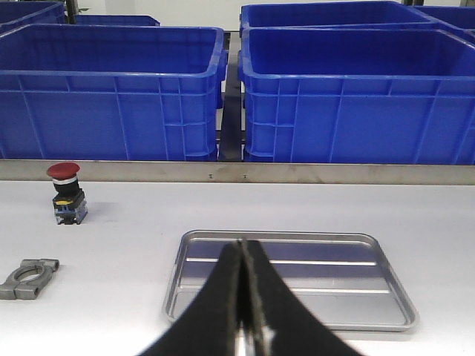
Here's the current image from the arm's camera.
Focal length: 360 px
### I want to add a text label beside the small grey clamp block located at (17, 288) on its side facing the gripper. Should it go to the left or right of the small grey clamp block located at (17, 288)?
right

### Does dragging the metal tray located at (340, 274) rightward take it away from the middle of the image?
yes

